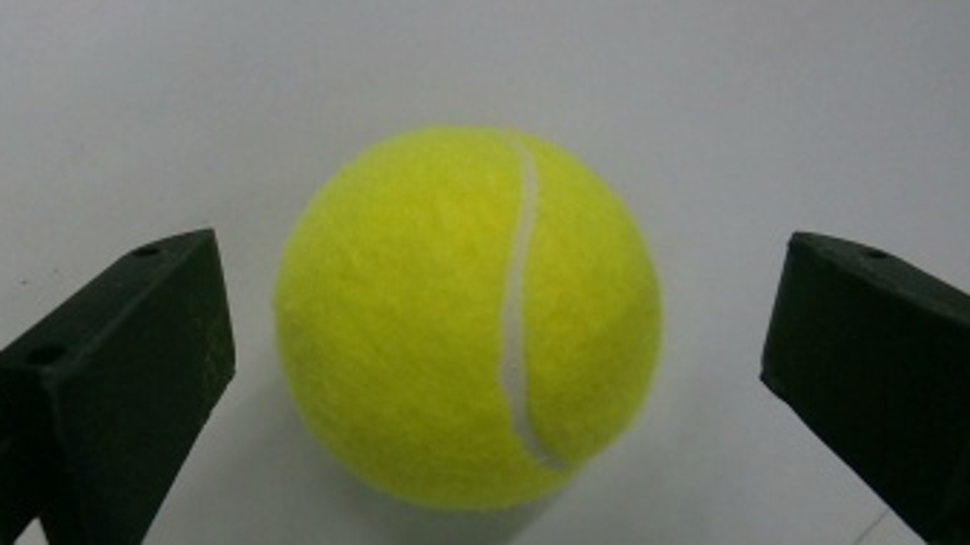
How far do you reckon the yellow tennis ball @ (469, 316) is from the white bench @ (64, 101)? In centimeters, please. Digits only.
12.5
open gripper how much for the yellow tennis ball @ (469, 316)? In centimeters, please. Digits only.
5.9
Which is closer to the camera if you compare the white bench @ (64, 101) and the yellow tennis ball @ (469, 316)?
yellow tennis ball
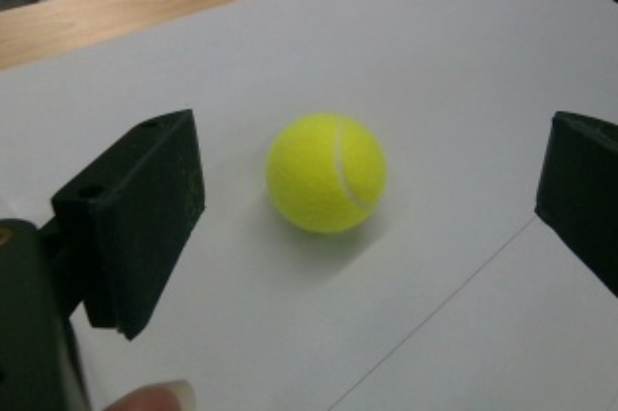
open gripper how much for the ball @ (324, 173)? In centimeters, please. Digits only.
6.3
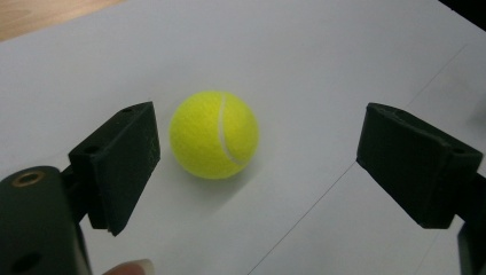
open gripper how much for the tennis ball @ (213, 135)? In centimeters, please. Digits only.
6.2
